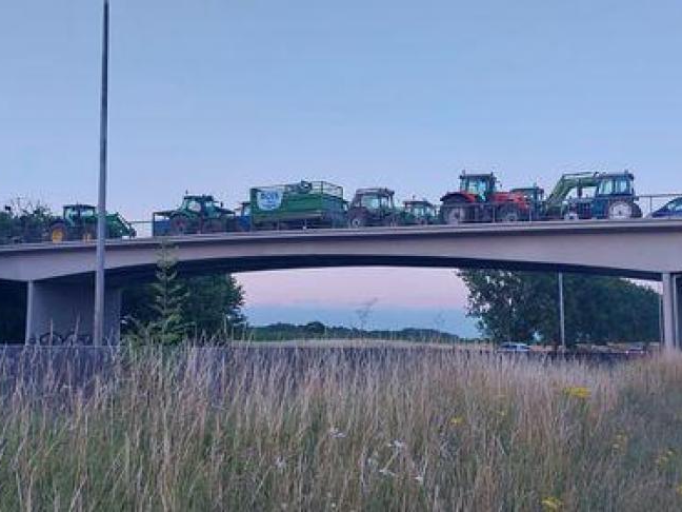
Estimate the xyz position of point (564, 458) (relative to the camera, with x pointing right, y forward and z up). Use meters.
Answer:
(1.74, 6.96, -1.58)

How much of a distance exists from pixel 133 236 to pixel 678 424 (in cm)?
3945

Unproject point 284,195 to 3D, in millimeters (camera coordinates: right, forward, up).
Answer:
(-3005, 47900, 3232)

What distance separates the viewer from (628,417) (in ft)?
38.8

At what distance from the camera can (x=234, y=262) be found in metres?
49.3

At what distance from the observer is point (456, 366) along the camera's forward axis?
10.7 m

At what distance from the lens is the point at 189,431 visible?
5.43m

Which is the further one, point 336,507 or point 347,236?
point 347,236

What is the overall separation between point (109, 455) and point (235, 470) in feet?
2.30

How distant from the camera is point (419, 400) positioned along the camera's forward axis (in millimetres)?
7752

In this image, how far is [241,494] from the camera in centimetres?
485

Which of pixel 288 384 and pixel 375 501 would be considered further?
pixel 288 384

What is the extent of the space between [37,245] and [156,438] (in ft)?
159

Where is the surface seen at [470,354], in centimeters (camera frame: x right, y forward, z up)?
(173, 1189, -131)

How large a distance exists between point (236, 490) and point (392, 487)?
89 cm

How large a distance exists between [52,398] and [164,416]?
1490 millimetres

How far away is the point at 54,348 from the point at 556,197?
3714cm

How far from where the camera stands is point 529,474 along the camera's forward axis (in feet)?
20.5

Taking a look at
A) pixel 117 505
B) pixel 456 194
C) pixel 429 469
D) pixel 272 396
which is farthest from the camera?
pixel 456 194

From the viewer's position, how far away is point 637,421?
39.1 feet

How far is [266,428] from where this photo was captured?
5.84 m

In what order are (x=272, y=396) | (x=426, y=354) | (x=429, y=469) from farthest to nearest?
(x=426, y=354)
(x=272, y=396)
(x=429, y=469)
